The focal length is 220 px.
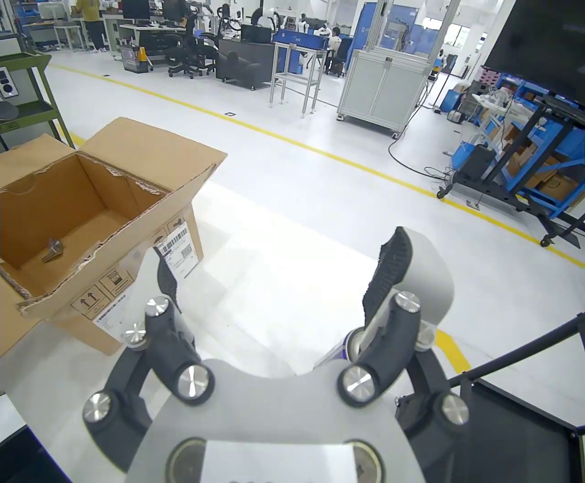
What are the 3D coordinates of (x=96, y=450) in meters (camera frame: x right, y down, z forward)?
(-0.251, 0.297, 0.257)

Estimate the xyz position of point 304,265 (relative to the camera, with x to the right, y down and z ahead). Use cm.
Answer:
(4.8, 7.9, 50.7)

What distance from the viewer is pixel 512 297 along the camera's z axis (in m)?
1.25

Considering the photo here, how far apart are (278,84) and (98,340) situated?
14.579ft

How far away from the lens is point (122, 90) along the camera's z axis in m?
2.82

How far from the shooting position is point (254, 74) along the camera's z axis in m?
3.50

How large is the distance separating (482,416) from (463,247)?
1372 millimetres

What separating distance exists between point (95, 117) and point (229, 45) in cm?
246.0

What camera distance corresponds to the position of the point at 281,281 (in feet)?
1.54

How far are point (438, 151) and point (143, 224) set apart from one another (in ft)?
11.39

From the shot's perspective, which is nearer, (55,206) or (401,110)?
(55,206)

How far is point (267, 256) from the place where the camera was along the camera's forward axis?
1.682 ft

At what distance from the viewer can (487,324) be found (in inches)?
43.57

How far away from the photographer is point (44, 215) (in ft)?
1.39

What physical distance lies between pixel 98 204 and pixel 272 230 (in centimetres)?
43.2

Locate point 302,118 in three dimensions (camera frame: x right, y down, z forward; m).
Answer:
(0.264, -1.524, 2.920)

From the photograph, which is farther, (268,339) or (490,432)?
(490,432)

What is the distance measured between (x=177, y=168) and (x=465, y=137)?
463.4 centimetres

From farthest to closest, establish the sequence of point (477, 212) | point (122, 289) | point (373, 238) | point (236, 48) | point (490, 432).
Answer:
point (236, 48), point (477, 212), point (373, 238), point (490, 432), point (122, 289)

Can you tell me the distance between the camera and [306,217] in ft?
5.06

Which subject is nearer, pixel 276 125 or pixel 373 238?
pixel 373 238

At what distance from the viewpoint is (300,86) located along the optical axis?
12.853 feet

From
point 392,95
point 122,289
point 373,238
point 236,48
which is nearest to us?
point 122,289
